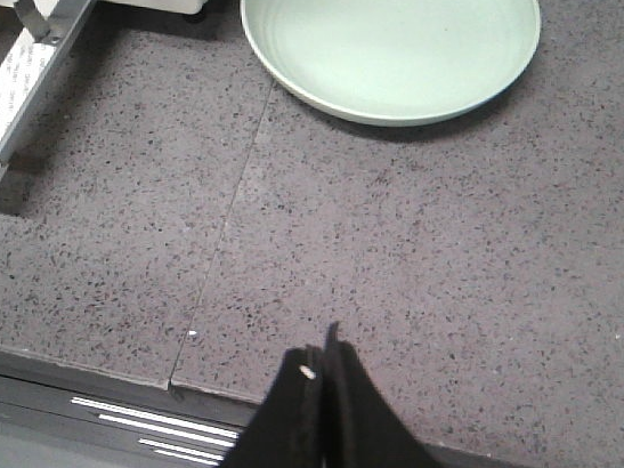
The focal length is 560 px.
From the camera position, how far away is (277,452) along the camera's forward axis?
76 mm

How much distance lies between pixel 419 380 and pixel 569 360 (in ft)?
0.26

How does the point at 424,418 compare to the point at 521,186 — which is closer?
the point at 424,418

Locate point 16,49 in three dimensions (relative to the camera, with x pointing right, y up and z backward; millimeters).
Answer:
(-176, 110, -338)

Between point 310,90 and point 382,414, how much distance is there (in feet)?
0.99

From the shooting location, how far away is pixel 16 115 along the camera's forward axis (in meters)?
0.31

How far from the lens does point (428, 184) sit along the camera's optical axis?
1.114 ft

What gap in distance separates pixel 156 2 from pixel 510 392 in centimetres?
31.2

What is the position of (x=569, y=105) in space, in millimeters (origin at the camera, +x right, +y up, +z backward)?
(169, 84, -371)

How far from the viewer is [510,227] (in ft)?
1.07

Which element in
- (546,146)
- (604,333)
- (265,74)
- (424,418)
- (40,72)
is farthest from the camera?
(265,74)

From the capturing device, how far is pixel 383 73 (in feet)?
1.24

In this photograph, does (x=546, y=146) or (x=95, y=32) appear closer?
(x=546, y=146)

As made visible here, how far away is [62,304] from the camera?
0.30 meters

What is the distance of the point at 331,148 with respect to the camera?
1.151 ft

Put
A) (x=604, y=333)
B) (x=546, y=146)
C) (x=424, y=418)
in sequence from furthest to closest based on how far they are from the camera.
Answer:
(x=546, y=146)
(x=604, y=333)
(x=424, y=418)

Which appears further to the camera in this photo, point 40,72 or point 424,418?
point 40,72

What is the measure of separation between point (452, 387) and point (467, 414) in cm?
1.4

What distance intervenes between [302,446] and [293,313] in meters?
0.22

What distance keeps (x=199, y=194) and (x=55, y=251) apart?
8.5 centimetres

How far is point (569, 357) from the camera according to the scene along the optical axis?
0.948ft

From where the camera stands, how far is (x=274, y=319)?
29.6 cm

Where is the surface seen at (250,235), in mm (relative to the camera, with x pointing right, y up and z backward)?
(-35, -1, -320)
